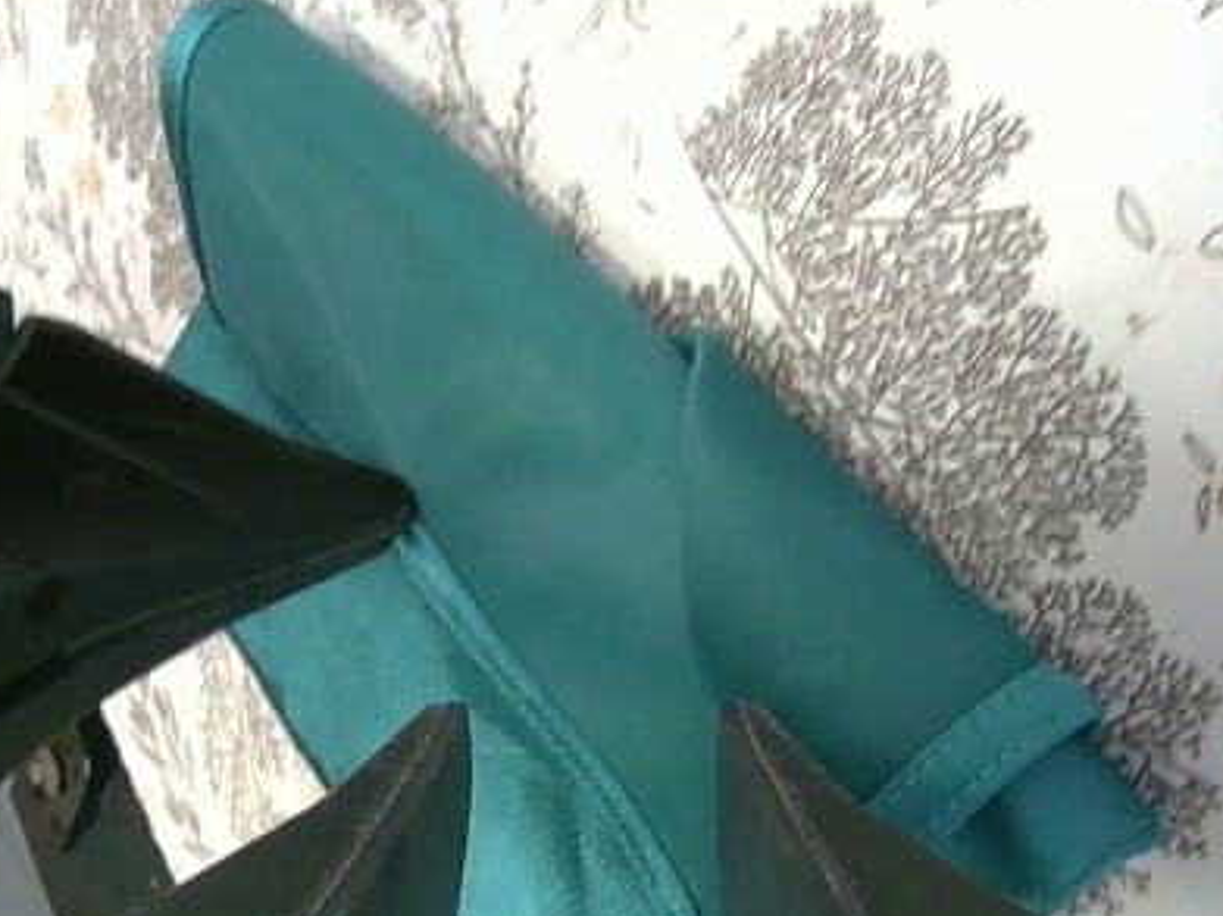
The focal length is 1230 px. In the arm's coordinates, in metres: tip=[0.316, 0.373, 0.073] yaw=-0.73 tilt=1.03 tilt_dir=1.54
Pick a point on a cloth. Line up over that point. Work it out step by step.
Cloth: at (570, 498)
Going straight down, the gripper lands at: (786, 681)
Gap right in the image: about -0.053 m
Gap up in the image: about 0.022 m
Image right, in the arm's axes = (cos(yaw), sin(yaw)) = (cos(-0.73), sin(-0.73)) = (0.745, -0.667)
Image up, in the arm's axes = (-sin(yaw), cos(yaw)) = (0.667, 0.745)
Move = gap right * image right + gap up * image up = -0.053 * (0.745, -0.667) + 0.022 * (0.667, 0.745) = (-0.025, 0.052) m
Goal = tip + move = (0.316, 0.373) + (-0.025, 0.052) = (0.291, 0.425) m
Distance to move = sqrt((-0.025)^2 + 0.052^2) = 0.058 m
Already lined up (within 0.02 m)? 0.058 >= 0.02, so no
